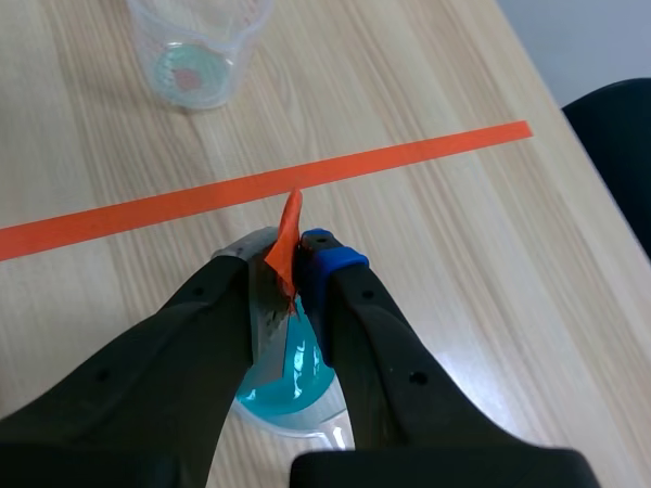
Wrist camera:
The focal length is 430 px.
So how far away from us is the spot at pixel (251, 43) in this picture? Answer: The camera sees the spot at pixel (251, 43) at a depth of 0.294 m.
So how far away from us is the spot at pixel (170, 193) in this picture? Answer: The camera sees the spot at pixel (170, 193) at a depth of 0.300 m.
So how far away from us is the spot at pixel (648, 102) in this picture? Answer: The camera sees the spot at pixel (648, 102) at a depth of 0.453 m.
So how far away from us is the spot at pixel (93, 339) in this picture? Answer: The camera sees the spot at pixel (93, 339) at a depth of 0.255 m.
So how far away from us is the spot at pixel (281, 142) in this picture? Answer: The camera sees the spot at pixel (281, 142) at a depth of 0.345 m.
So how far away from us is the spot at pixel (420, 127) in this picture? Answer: The camera sees the spot at pixel (420, 127) at a depth of 0.400 m.
